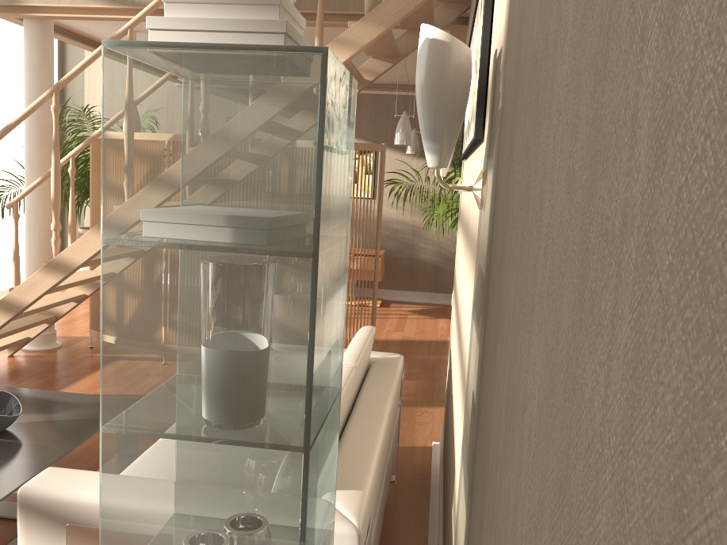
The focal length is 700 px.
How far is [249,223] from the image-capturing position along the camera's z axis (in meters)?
1.10

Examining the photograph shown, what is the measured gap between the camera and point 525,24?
83cm

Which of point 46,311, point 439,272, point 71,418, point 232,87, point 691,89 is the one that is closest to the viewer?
point 691,89

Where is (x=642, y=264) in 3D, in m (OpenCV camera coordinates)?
(0.11, 0.00, 0.29)

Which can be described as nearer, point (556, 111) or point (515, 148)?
point (556, 111)

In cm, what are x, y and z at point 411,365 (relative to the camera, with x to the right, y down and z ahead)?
(37, 72, 541)

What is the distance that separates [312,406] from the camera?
3.74 feet

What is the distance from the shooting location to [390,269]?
8.27 meters

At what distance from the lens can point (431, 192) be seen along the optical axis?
7.67 metres

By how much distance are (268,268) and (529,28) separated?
0.54 meters

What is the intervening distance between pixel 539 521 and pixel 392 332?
239 inches

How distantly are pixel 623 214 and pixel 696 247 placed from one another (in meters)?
0.10

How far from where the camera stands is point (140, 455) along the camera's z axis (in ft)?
3.86

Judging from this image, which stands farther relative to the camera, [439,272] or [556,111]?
[439,272]

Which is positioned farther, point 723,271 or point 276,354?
point 276,354

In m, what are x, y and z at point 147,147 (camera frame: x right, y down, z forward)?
(-0.34, -0.20, 1.11)

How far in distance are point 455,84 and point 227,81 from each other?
0.47 meters

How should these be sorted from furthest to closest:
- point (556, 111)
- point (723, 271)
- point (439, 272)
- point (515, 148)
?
point (439, 272), point (515, 148), point (556, 111), point (723, 271)

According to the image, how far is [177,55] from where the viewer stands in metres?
1.08

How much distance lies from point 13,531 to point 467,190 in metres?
2.30

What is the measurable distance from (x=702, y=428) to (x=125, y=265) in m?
1.05

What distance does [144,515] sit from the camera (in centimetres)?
119

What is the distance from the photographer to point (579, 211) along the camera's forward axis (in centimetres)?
43
